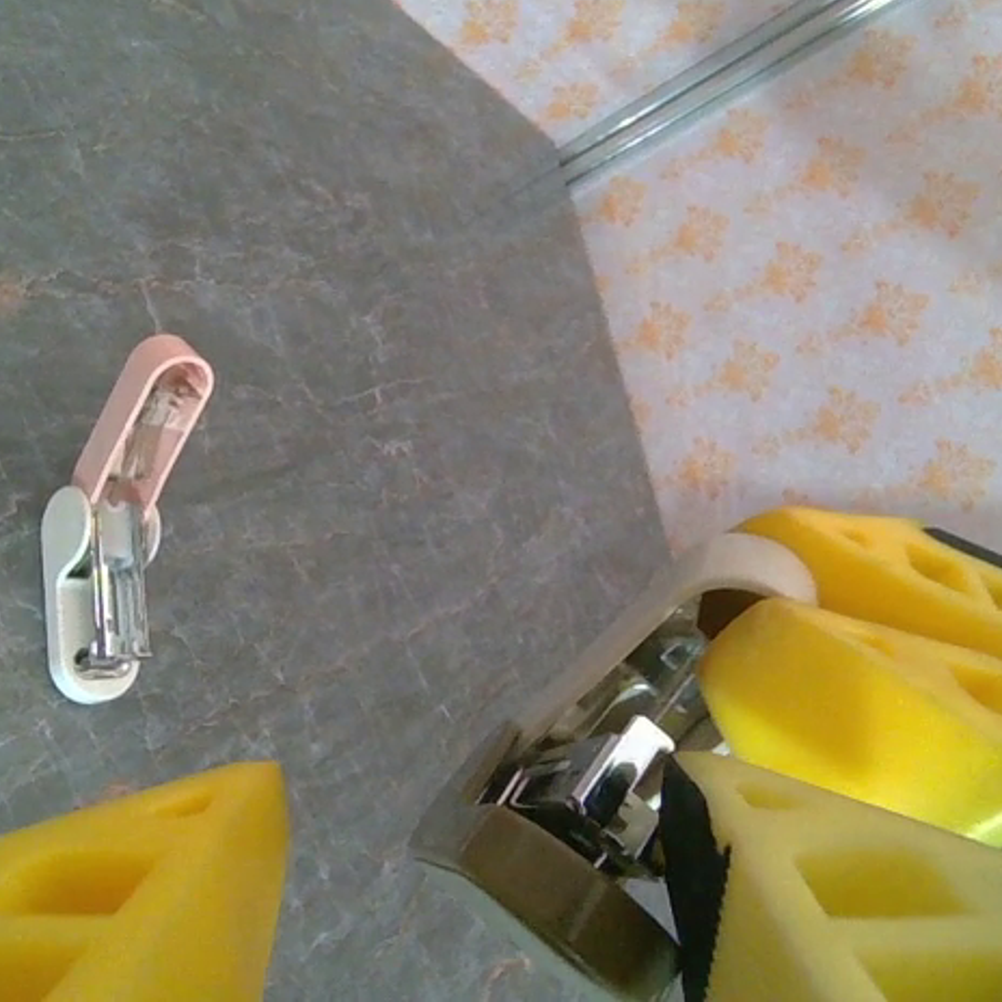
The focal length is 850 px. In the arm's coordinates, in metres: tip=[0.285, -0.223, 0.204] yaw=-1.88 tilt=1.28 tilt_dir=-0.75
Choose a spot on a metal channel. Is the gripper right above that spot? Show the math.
Metal channel: pixel (612, 774)
Where the gripper would land: left of the image
Offset right in the image ≈ 0.024 m
Offset up in the image ≈ 0.007 m
Image right, in the arm's axes = (cos(yaw), sin(yaw)) = (cos(-1.88), sin(-1.88)) = (-0.304, -0.953)
Image up, in the arm's axes = (-sin(yaw), cos(yaw)) = (0.953, -0.304)
Move = offset right * image right + offset up * image up = 0.024 * (-0.304, -0.953) + 0.007 * (0.953, -0.304) = (-0.001, -0.025) m
Target = tip + move = (0.285, -0.223) + (-0.001, -0.025) = (0.284, -0.248) m
Length of the move = sqrt((-0.001)^2 + (-0.025)^2) = 0.025 m
Lined up (within 0.02 m)? 0.025 >= 0.02, so no
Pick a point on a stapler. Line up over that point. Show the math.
Stapler: pixel (117, 545)
Where the gripper would land: left of the image
Offset right in the image ≈ 0.043 m
Offset up in the image ≈ 0.110 m
Image right, in the arm's axes = (cos(yaw), sin(yaw)) = (cos(-1.88), sin(-1.88)) = (-0.304, -0.953)
Image up, in the arm's axes = (-sin(yaw), cos(yaw)) = (0.953, -0.304)
Move = offset right * image right + offset up * image up = 0.043 * (-0.304, -0.953) + 0.110 * (0.953, -0.304) = (0.092, -0.074) m
Target = tip + move = (0.285, -0.223) + (0.092, -0.074) = (0.377, -0.297) m
Length of the move = sqrt(0.092^2 + (-0.074)^2) = 0.118 m
Lined up already (within 0.02 m)? 0.118 >= 0.02, so no
